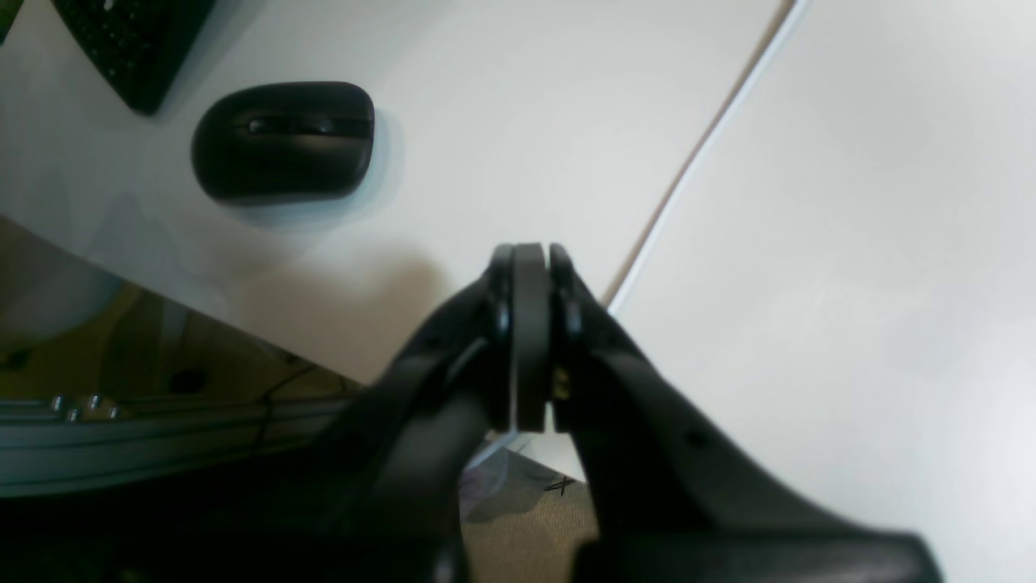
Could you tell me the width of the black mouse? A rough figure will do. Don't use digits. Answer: Six centimetres.
